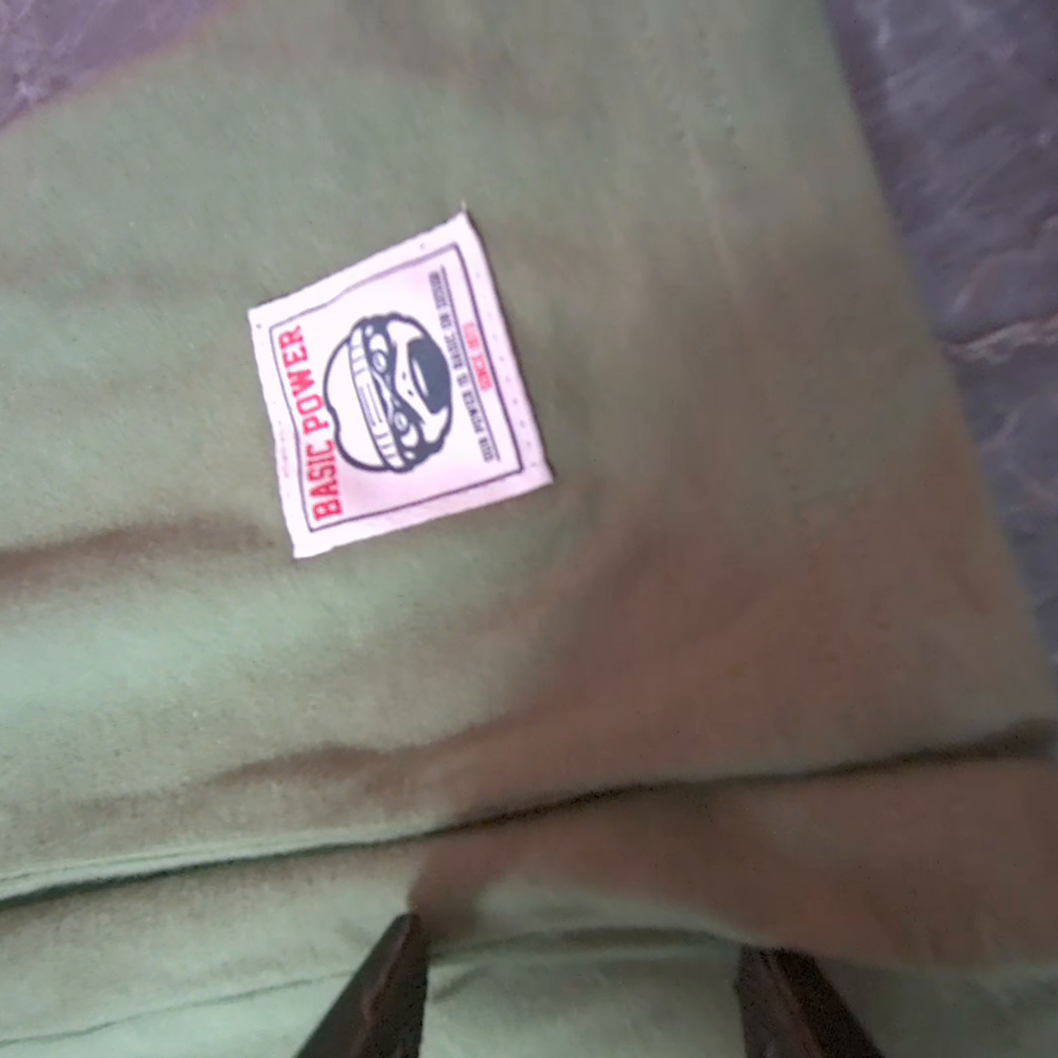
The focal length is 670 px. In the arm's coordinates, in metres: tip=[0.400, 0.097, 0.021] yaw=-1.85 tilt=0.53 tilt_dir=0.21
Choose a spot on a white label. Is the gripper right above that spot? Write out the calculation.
White label: pixel (397, 383)
Spot straight below the gripper: (574, 942)
Offset right in the picture ≈ -0.027 m
Offset up in the picture ≈ 0.079 m
Picture right, in the arm's axes = (cos(yaw), sin(yaw)) = (cos(-1.85), sin(-1.85)) = (-0.276, -0.961)
Picture up, in the arm's axes = (-sin(yaw), cos(yaw)) = (0.961, -0.276)
Move = offset right × picture right + offset up × picture up = -0.027 × (-0.276, -0.961) + 0.079 × (0.961, -0.276) = (0.083, 0.004) m
Goal = tip + move = (0.400, 0.097) + (0.083, 0.004) = (0.483, 0.101) m
Length of the move = √(0.083² + 0.004²) = 0.083 m
Lined up (within 0.02 m)? 0.083 ≥ 0.02, so no
